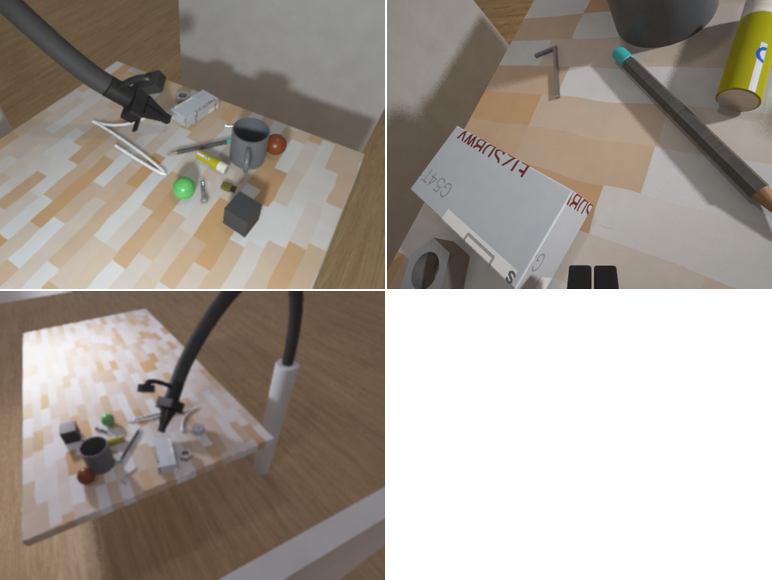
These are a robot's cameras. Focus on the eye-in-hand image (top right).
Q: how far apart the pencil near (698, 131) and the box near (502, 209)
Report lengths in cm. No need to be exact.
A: 11
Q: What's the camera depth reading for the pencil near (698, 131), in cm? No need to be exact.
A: 14
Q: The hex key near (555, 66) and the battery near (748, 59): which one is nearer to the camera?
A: battery
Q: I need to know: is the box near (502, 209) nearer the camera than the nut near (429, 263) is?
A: yes
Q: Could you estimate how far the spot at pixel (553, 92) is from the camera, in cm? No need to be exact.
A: 21
